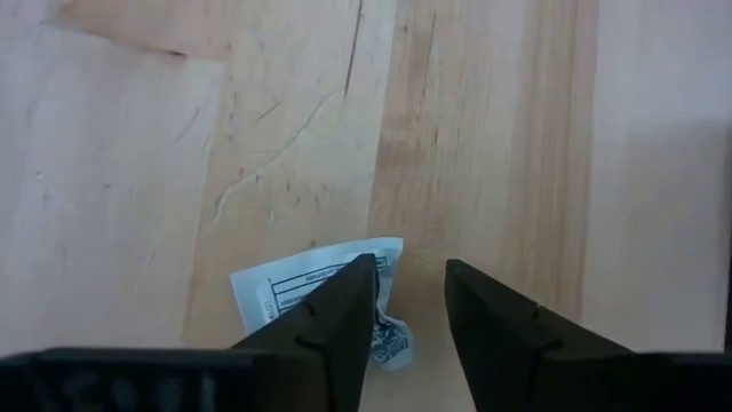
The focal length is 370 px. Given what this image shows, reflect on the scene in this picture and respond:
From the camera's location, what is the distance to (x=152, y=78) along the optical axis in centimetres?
8.5

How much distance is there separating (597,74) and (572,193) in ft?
0.12

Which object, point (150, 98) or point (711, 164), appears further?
point (711, 164)

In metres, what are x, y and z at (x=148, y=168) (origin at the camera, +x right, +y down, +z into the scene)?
(-0.051, -0.009, 0.085)

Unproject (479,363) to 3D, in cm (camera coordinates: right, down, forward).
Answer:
(2.5, 3.4, 8.2)

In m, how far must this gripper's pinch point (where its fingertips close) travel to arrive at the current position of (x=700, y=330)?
0.09

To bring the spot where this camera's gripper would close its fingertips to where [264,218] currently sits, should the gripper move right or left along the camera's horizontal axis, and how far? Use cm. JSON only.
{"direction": "left", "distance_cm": 3.4}

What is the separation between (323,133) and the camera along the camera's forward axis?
3.46 inches

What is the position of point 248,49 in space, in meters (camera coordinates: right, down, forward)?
(-0.029, -0.039, 0.089)

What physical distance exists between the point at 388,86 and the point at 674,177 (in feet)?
0.30

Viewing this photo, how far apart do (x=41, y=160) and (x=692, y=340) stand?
0.593ft

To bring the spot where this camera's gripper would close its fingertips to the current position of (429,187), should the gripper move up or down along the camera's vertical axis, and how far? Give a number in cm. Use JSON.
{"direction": "up", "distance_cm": 2.5}

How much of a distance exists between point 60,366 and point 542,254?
10.1 centimetres

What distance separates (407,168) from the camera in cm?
9.2

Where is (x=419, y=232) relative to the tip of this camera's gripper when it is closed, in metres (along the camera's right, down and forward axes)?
(0.002, -0.013, -0.017)

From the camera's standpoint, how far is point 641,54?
0.11 meters

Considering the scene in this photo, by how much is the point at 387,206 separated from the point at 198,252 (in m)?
0.05

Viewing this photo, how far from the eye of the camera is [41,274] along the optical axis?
0.08 metres

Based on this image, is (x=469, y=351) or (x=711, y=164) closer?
(x=469, y=351)

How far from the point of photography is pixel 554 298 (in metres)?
0.10

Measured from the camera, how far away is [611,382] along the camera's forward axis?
0.04 metres

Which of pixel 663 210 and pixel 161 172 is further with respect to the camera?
pixel 663 210

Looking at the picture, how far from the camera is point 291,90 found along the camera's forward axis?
0.09 m

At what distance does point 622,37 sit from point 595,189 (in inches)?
1.93

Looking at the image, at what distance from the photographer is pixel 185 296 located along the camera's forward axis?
3.41 inches
